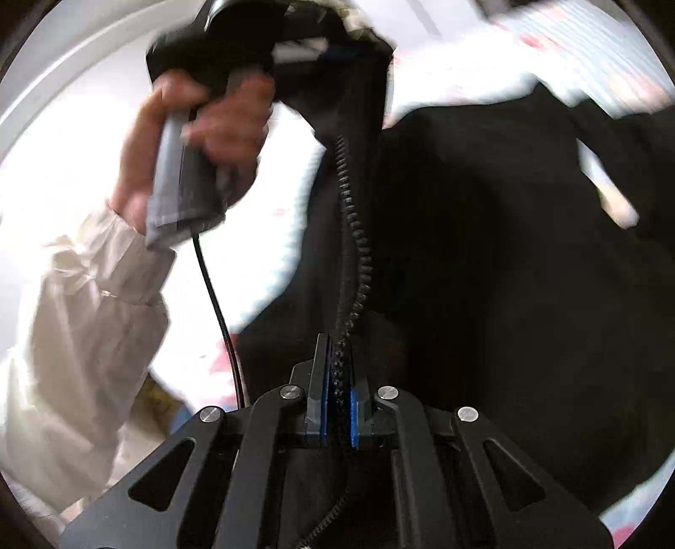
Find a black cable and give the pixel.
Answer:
[212, 295]

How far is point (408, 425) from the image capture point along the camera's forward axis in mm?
64

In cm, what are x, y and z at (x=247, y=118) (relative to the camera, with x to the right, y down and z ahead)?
(-4.7, -8.7, 11.2)

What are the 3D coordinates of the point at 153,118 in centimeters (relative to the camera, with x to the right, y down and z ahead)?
(-8.6, -7.7, 8.1)

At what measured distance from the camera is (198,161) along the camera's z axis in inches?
4.00

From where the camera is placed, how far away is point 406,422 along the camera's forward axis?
0.065 meters

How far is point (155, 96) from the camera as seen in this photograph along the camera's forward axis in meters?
0.073

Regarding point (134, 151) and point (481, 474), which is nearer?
point (481, 474)

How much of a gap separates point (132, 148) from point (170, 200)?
1.72 inches

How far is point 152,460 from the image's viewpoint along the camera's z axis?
0.147 feet

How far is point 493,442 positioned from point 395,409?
0.033 meters

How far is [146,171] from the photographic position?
0.098 metres

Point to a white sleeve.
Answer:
(85,338)

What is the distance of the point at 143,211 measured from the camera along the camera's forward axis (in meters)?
0.101

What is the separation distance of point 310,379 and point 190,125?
128 mm

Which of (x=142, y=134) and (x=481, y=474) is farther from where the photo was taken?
(x=142, y=134)

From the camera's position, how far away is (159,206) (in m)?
0.095

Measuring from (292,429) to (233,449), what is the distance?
22 mm
